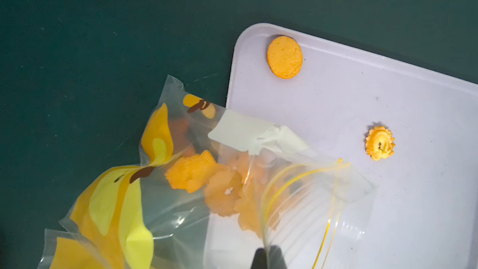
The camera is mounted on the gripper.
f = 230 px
**Question:** When passing the flower cookie at (379,142) over to the round cookie at (284,57), does the object travel leftward in the photo?
[1] no [2] yes
**Answer:** 2

**Question:** When passing the flower cookie at (379,142) over to the round cookie at (284,57), does the object travel leftward in the photo?
[1] yes [2] no
**Answer:** 1

